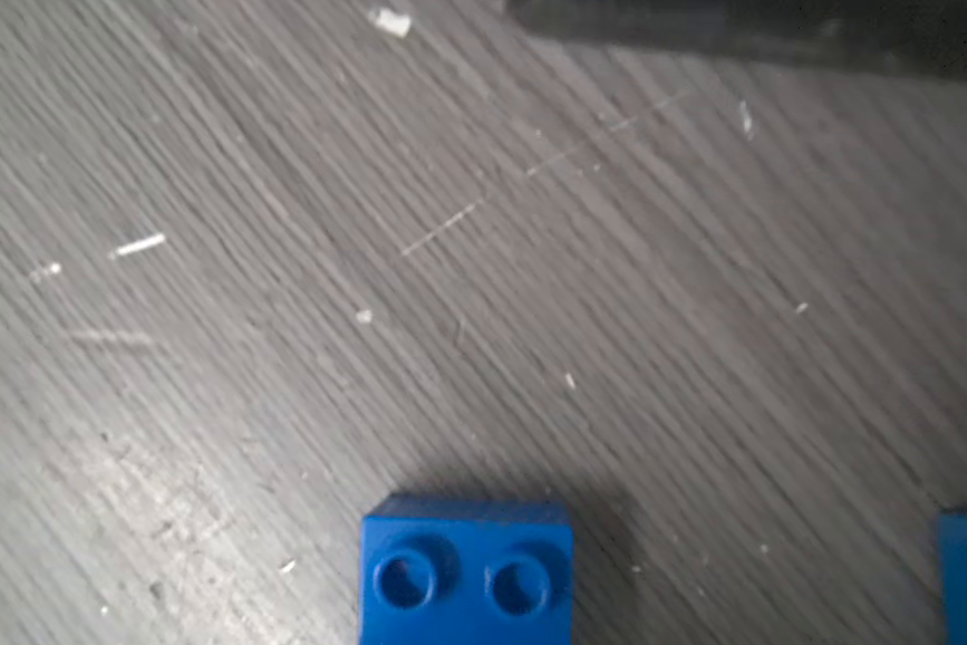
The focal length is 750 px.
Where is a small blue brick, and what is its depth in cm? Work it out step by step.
Position in the image: (469, 599)
Opposite edges: (361, 618), (570, 627)
Size in pixels = √((570 - 361)² + (627 - 618)²) = 209 px
Physical size ≈ 3.0 cm
Depth = focal length · physical size / size in pixels = 750 · 3.0 / 209 = 10.8 cm
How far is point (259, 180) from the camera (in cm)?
12.8
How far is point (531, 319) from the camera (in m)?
0.125
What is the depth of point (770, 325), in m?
0.122
